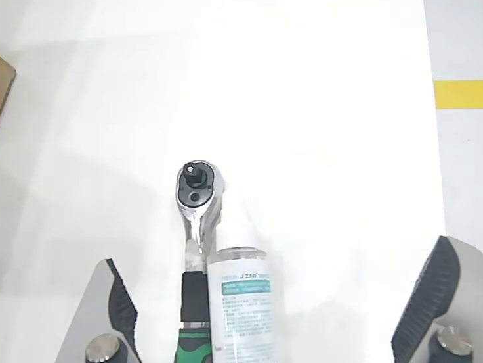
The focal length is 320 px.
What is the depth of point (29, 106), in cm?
27.4
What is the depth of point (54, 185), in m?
0.256
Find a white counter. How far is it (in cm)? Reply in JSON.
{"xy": [303, 45], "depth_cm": 26.8}
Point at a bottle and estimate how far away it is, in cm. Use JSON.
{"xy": [244, 329], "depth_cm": 18.6}
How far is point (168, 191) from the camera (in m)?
0.247
